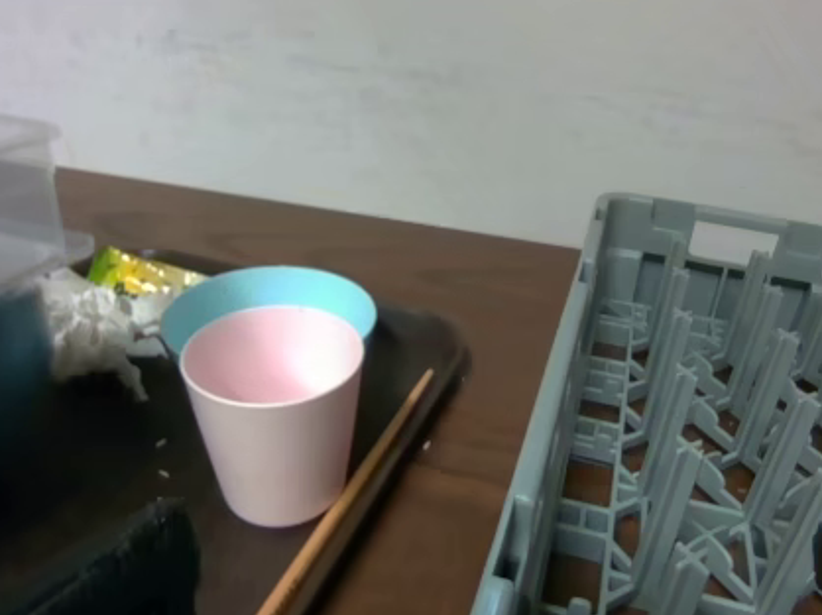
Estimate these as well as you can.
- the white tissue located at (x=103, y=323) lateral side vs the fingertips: left
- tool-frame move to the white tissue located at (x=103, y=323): left 23.3 cm / down 8.6 cm / forward 26.3 cm
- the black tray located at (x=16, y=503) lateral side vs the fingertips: left
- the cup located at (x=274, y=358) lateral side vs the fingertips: left
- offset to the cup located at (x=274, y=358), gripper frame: left 10.8 cm / down 7.3 cm / forward 19.6 cm
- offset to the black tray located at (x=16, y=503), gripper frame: left 22.2 cm / down 12.8 cm / forward 15.5 cm
